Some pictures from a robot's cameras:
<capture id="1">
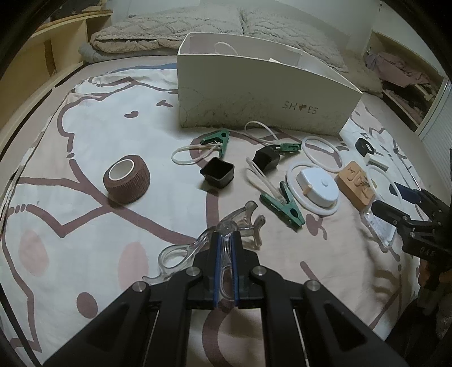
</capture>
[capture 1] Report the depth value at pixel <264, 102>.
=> Roughly 8.5 in
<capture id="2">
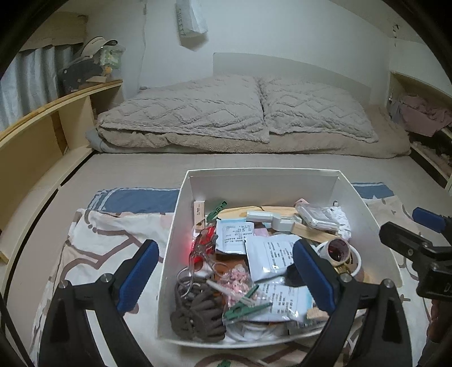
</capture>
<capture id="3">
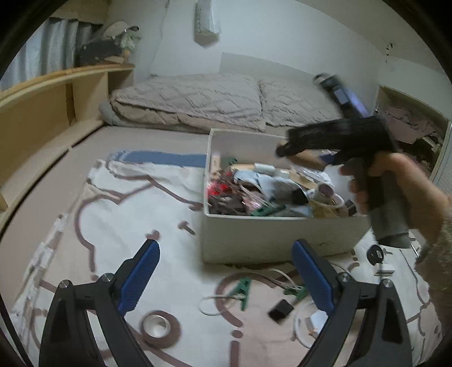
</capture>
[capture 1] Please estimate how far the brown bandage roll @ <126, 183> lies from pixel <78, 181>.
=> Roughly 3.4 in
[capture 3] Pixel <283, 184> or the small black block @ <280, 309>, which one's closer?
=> The small black block @ <280, 309>
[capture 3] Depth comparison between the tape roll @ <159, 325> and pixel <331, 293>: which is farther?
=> The tape roll @ <159, 325>
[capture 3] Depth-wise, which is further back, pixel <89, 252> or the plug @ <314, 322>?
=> Pixel <89, 252>
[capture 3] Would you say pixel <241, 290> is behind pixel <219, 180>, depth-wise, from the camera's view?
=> No
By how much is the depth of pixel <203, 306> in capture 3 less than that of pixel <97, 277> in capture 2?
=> 1.3 in
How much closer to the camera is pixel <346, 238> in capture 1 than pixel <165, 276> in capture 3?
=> 2.3 in
